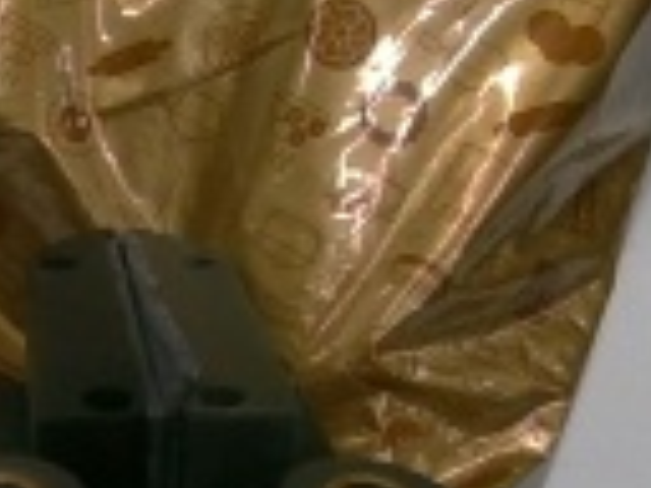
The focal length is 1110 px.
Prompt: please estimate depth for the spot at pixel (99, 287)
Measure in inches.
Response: The depth is 4 in.

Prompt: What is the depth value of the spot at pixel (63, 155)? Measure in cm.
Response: 10 cm, roughly.

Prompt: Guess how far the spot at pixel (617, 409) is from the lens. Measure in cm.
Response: Maybe 12 cm.

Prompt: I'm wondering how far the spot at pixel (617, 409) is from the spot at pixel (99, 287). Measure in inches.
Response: 2 in

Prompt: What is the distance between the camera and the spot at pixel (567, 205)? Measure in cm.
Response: 12 cm or so.

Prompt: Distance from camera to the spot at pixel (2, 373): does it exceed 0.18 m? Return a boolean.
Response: false

